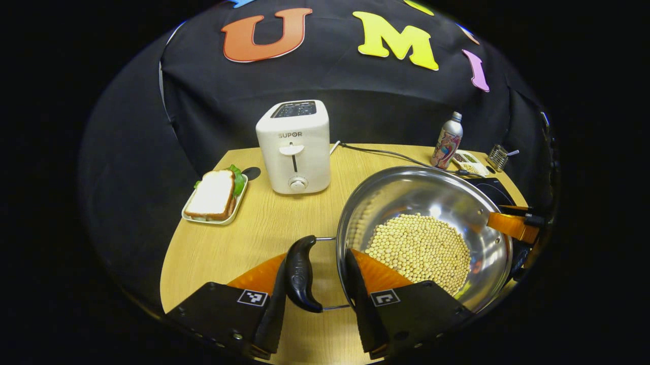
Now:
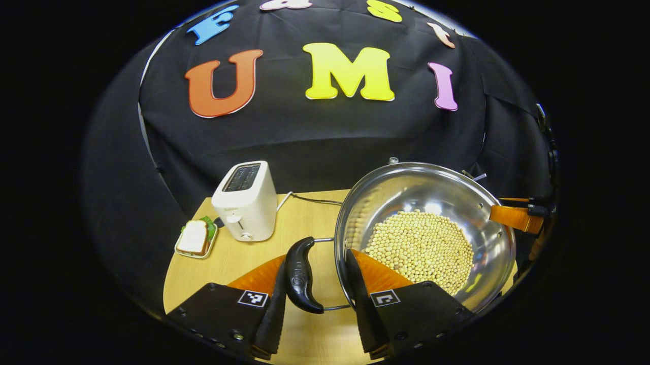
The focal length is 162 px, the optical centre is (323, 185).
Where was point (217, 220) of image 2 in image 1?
[249, 170]
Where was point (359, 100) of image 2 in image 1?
[408, 64]
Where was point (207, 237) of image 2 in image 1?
[233, 192]
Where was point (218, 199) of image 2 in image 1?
[269, 125]
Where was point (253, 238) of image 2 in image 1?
[306, 187]
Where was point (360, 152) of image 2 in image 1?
[408, 112]
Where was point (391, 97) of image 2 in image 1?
[435, 67]
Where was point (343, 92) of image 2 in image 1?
[393, 54]
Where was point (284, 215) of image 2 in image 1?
[335, 166]
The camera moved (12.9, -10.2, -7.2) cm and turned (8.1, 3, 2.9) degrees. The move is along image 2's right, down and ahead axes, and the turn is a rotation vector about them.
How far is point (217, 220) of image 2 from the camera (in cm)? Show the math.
Same point in image 1: (249, 170)
Lens distortion: too large to triangulate
Depth: about 42.3 cm
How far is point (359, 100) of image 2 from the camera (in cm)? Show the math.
Same point in image 1: (408, 64)
Lens distortion: too large to triangulate
Depth: about 51.5 cm
